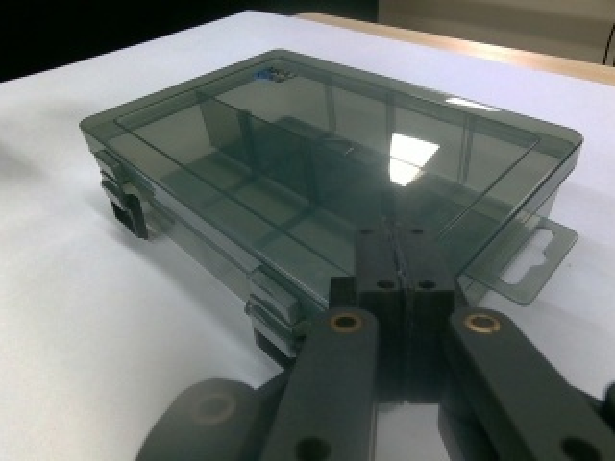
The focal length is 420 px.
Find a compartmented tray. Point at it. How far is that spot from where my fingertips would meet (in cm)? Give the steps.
Where the fingertips would meet: pixel (385, 254), depth: about 11.2 cm
Compartmented tray: pixel (293, 148), depth: about 20.5 cm
Forward = object depth - fingertip depth = 20.5 - 11.2 = 9.3 cm
Right of the fingertips: about -3.8 cm
Down from the fingertips: about -4.6 cm
Distance = sqrt(forward^2 + right^2 + down^2) = sqrt(9.3^2 + (-3.8)^2 + (-4.6)^2) = 11.0 cm
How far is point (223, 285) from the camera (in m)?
0.181
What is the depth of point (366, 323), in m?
0.070
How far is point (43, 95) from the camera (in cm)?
37.2
